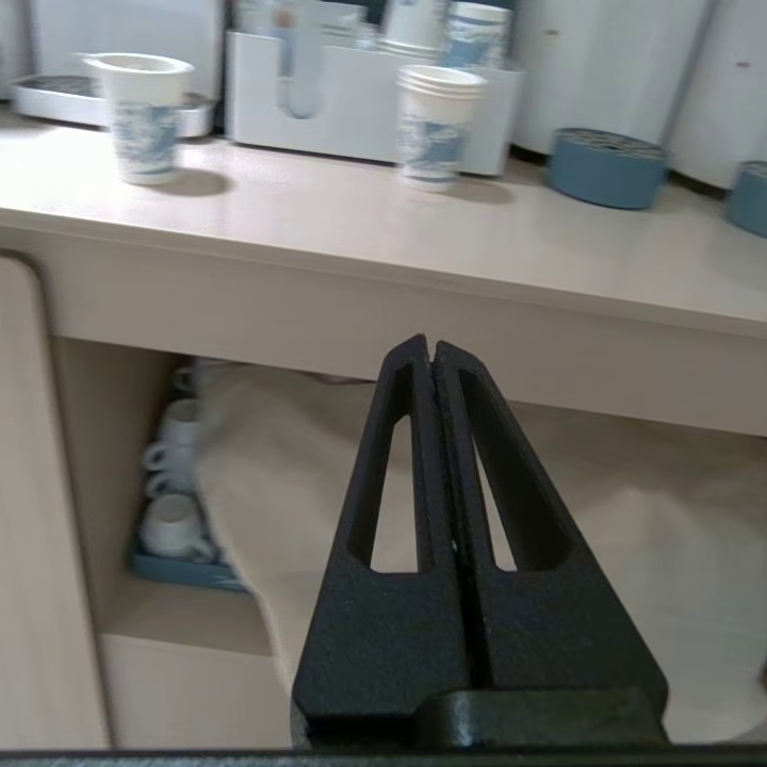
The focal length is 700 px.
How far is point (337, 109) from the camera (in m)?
0.676
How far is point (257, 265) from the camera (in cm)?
50.9
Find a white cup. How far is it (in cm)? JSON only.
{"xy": [174, 539], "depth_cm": 82.1}
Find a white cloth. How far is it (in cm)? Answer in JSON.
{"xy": [671, 488], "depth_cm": 77.7}
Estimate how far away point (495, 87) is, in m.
0.669
